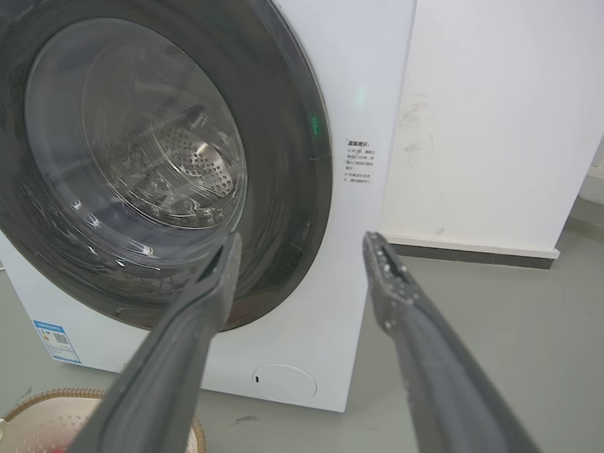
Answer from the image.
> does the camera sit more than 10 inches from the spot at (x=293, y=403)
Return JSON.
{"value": true}
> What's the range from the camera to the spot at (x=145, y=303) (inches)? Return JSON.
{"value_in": 17.6}
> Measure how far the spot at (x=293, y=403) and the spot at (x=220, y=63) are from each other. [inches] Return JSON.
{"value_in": 23.2}
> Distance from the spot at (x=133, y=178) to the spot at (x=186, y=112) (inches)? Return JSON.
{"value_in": 5.7}
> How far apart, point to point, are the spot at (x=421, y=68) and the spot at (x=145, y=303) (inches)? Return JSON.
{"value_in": 32.5}
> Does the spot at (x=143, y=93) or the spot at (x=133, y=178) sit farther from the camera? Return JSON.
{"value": "spot at (x=133, y=178)"}
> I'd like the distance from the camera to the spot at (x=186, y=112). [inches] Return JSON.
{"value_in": 14.9}
